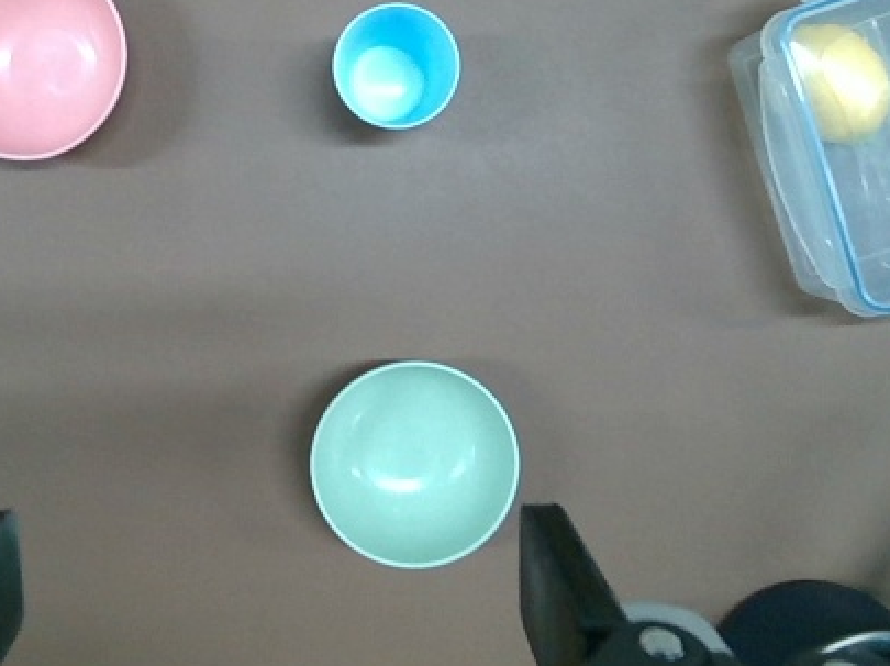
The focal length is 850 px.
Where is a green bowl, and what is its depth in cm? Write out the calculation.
Position in the image: (414, 467)
Edges: (328, 407), (500, 522)
Apparent span = sqrt((500 - 328)**2 + (522 - 407)**2) = 207 px
True span ~ 13.6 cm
Depth = focal length * true span / apparent span = 850 * 13.6 / 207 = 55.8 cm
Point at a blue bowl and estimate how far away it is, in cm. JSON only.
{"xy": [398, 56], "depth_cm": 59.0}
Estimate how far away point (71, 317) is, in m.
0.597
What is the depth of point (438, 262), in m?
0.600
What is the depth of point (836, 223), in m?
0.529
